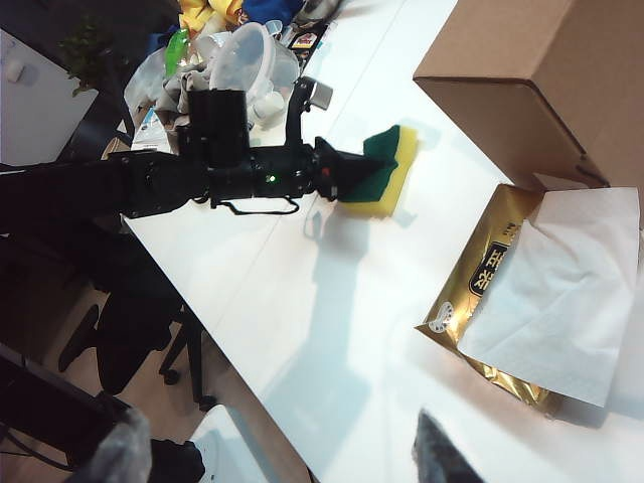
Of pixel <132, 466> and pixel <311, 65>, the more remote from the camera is pixel <311, 65>.
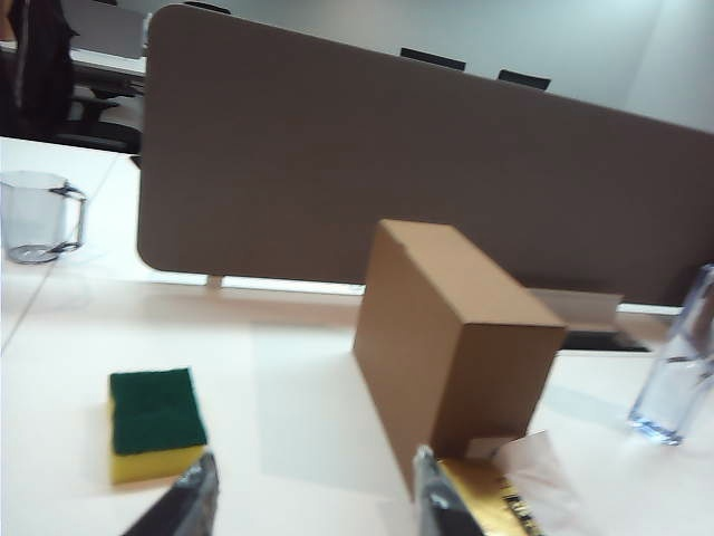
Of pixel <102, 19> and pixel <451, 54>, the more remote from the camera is pixel <451, 54>.
